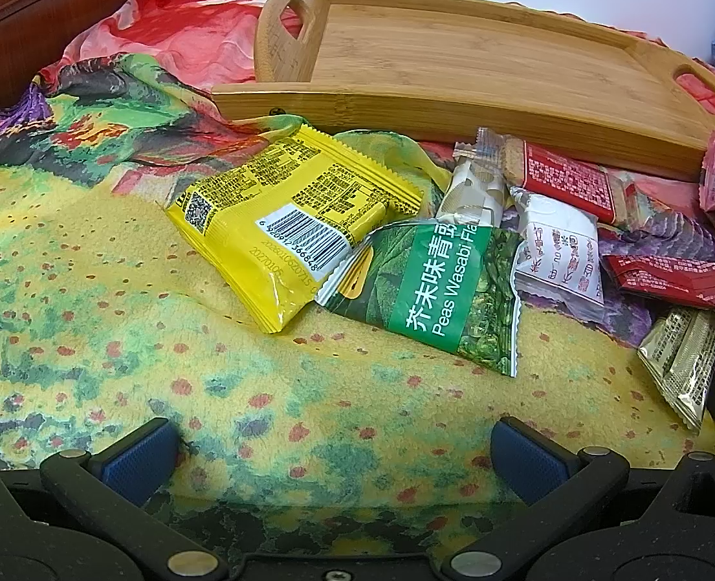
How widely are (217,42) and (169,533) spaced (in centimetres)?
34.9

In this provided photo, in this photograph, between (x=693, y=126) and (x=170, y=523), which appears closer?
(x=170, y=523)

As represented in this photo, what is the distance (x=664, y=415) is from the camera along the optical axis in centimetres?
14.6

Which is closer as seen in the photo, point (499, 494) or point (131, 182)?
point (499, 494)

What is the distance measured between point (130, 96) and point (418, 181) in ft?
0.665

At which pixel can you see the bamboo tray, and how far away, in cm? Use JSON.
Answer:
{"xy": [470, 61], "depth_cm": 29.6}

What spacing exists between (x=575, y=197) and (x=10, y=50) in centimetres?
48.4

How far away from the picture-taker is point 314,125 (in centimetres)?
22.1

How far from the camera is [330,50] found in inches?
11.52

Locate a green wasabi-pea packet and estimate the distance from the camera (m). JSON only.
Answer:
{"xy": [444, 288], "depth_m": 0.155}

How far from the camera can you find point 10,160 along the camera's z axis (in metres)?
0.238

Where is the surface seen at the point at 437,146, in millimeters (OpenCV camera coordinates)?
(40, -71, 229)

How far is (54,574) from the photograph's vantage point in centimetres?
4.7

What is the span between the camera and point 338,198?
0.183 meters

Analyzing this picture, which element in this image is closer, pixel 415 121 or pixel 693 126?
pixel 415 121

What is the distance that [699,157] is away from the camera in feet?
0.709

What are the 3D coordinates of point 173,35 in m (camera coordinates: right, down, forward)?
(-0.152, -0.216, 0.344)

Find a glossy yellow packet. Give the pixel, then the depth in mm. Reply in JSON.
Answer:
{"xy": [286, 223], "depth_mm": 173}

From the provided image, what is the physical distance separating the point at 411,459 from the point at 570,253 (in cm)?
9.8

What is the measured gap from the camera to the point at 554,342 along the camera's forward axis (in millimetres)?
162

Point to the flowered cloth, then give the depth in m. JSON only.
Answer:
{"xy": [50, 301], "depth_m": 0.162}
